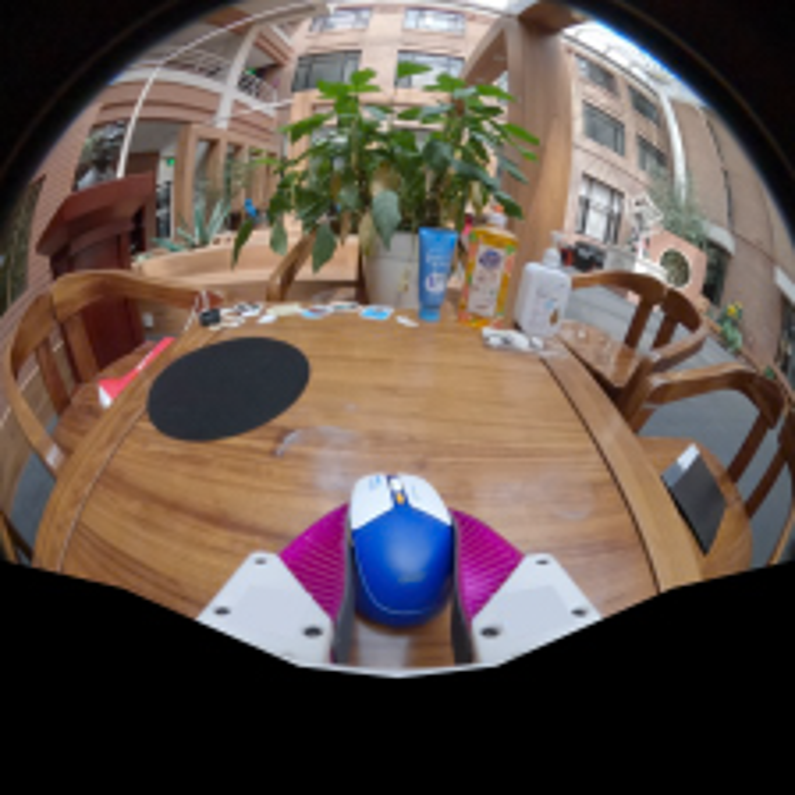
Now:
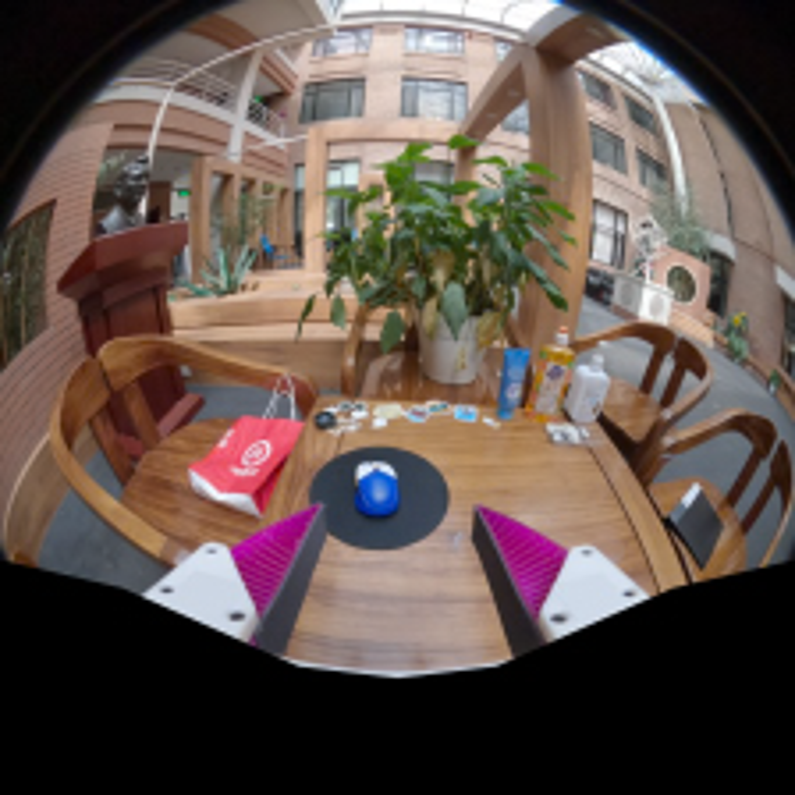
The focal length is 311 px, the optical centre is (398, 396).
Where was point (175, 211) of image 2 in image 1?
[162, 179]
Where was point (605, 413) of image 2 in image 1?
[579, 355]
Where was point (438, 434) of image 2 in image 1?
[330, 329]
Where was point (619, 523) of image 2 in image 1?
[585, 458]
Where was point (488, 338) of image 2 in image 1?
hidden
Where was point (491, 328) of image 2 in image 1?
hidden
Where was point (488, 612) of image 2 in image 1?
hidden
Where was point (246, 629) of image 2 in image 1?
on the gripper
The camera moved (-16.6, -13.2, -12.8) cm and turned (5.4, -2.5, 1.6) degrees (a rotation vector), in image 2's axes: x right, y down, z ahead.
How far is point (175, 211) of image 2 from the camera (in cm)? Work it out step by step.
Same point in image 1: (162, 179)
Lens distortion: too large to triangulate
Estimated depth ≈ 453.2 cm
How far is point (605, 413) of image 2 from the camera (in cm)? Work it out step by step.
Same point in image 1: (579, 355)
Lens distortion: too large to triangulate
Estimated depth ≈ 99.1 cm
